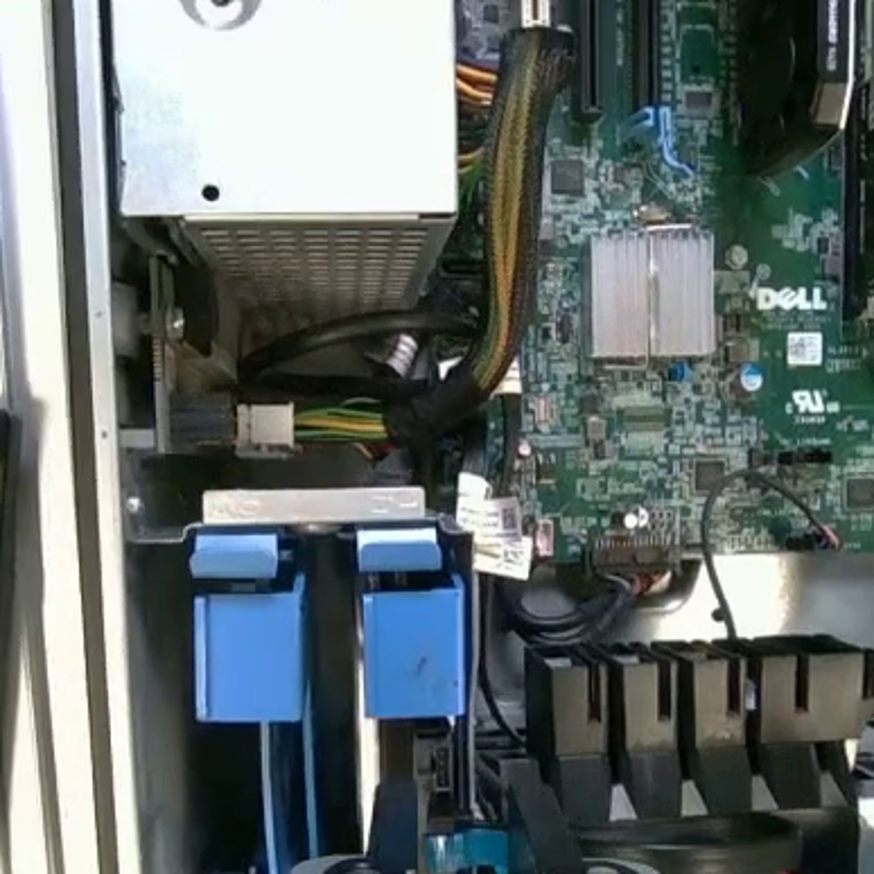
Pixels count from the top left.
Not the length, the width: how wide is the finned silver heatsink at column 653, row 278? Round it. about 0.04 meters
